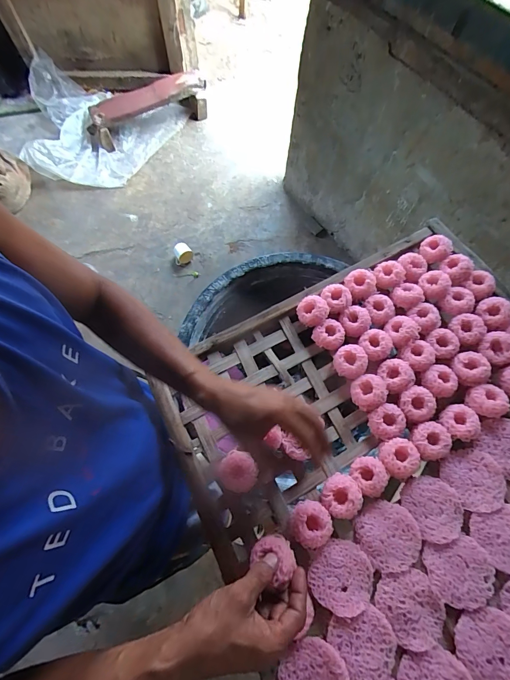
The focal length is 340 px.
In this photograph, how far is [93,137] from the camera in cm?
193.7

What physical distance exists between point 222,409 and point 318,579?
0.799 feet

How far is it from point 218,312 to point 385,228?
0.746 metres

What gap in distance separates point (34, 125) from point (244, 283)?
1980 mm

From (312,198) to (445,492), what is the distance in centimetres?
140.2

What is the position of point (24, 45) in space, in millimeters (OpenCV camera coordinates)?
(-1343, -1715, 1966)

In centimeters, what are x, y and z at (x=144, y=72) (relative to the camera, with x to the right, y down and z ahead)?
(-68.4, -165.0, 208.5)

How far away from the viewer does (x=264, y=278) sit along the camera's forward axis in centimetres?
106.8

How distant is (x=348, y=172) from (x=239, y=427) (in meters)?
1.279

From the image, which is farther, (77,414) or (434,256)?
(434,256)

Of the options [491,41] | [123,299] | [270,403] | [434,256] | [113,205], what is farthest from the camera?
[113,205]

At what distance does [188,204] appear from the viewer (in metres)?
1.746

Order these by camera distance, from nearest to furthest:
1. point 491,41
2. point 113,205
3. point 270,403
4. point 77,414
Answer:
point 77,414, point 270,403, point 491,41, point 113,205

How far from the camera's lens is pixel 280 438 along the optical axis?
467 mm

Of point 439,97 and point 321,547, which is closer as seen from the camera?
point 321,547

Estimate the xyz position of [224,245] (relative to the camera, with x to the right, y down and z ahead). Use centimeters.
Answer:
(-14.5, -45.5, 162.2)

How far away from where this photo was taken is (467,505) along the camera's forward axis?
0.441 meters

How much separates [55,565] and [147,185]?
1936mm

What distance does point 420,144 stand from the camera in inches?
39.44

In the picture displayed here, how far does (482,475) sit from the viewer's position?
1.494 feet

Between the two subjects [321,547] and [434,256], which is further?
[434,256]

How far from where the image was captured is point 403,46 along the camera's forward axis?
35.49 inches

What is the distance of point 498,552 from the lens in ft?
1.365
